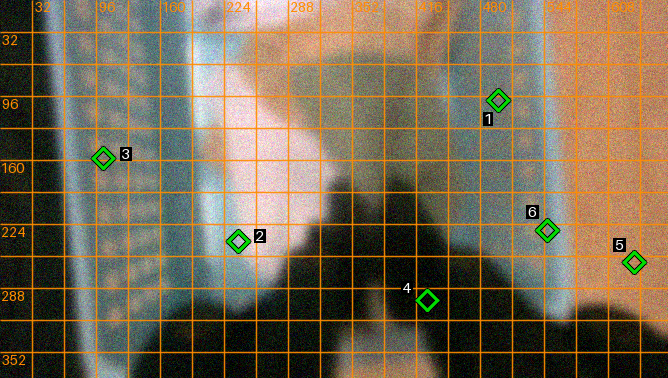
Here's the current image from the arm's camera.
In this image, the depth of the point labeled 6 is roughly 16.1 cm.
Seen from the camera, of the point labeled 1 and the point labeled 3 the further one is the point labeled 1.
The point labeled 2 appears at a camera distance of 22.0 cm.
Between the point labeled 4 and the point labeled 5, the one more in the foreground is the point labeled 4.
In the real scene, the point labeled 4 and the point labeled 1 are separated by 14.8 cm, point to point.
